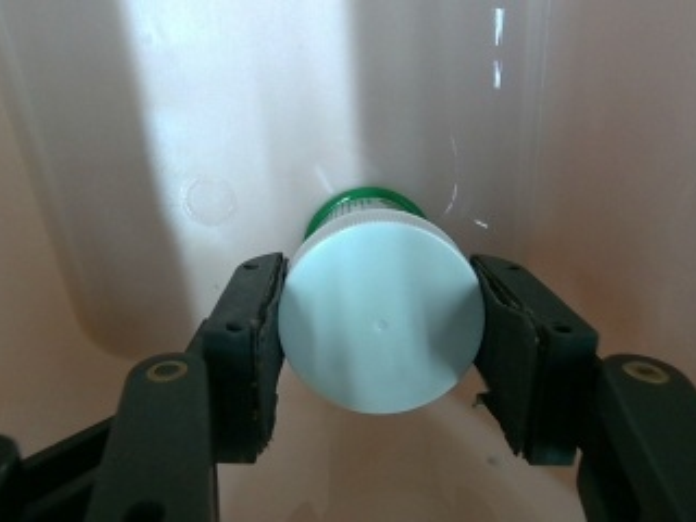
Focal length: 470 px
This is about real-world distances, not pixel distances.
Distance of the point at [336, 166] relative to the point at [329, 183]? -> Estimated: 0.2 inches.
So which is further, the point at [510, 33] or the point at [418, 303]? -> The point at [510, 33] is the more distant one.
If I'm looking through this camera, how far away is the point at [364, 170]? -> Approximately 5.3 inches.
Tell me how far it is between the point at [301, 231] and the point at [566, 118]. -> About 3.2 inches, straight-line.
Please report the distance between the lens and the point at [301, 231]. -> Looks like 5.5 inches.
